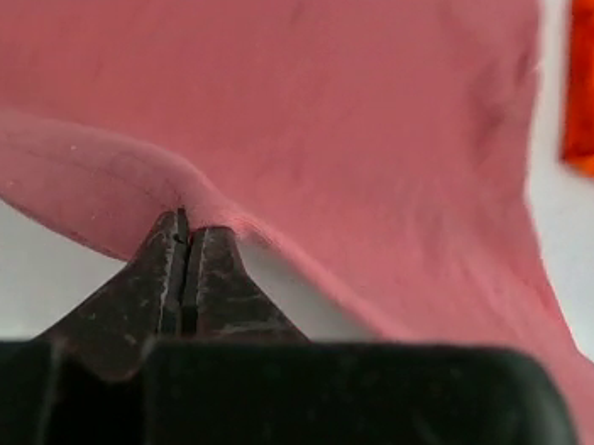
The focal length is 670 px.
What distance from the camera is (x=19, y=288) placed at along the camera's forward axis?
382 mm

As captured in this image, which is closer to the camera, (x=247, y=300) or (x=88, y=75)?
(x=247, y=300)

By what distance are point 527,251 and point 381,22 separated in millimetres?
272

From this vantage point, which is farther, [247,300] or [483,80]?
[483,80]

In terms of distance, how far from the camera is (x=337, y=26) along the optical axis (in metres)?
0.53

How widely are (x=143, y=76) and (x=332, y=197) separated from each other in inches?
7.07

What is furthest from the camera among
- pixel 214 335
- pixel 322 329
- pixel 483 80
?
pixel 483 80

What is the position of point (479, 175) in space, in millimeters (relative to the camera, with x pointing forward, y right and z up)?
(647, 171, 46)

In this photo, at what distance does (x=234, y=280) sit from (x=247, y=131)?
1.259 ft

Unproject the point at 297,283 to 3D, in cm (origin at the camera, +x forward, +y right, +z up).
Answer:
(50.5, -0.1, -4.5)

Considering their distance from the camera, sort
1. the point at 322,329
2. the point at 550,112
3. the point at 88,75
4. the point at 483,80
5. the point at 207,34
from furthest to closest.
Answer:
the point at 550,112 > the point at 483,80 > the point at 322,329 > the point at 207,34 > the point at 88,75

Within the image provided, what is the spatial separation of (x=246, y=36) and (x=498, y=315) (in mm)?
351

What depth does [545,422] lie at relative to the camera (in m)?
0.04

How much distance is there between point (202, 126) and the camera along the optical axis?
45.4cm

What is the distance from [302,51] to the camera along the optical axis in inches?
20.00

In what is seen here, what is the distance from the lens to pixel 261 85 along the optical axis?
0.48 metres

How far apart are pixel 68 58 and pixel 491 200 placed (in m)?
0.42

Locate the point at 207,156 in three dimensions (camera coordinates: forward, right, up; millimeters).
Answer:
(456, -62, 46)

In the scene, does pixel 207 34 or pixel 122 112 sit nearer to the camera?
pixel 122 112

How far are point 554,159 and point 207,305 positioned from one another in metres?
0.73

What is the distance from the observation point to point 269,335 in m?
0.08

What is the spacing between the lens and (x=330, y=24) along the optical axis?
526mm

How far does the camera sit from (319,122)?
51.9 centimetres
